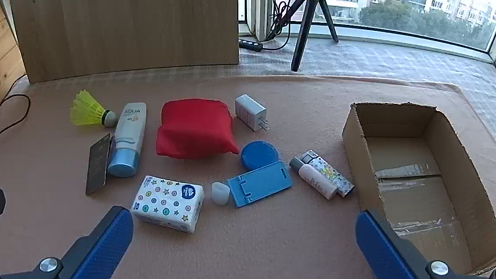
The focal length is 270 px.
Is the red pouch narrow enough to be grasped by fingers that can open only to 200 mm? (Y/N) Y
To bring the small white bottle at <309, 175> to the red pouch, should the robot move it toward the left or the right side of the image? left
Imagine someone sliding the red pouch over to the yellow plastic shuttlecock. Right or left, in the image? left
Going from the red pouch at <195, 128> to the brown cardboard box at <414, 173>, what are the camera-frame left/right, up/down and forward/back distances? A rough figure will do. 312 mm to the right, 65 mm down, 3 mm back
In the photo, compared with the small white bottle, is the red pouch down or up? up
Should the yellow plastic shuttlecock go down or up in the frame in order to reach the small white bottle? down
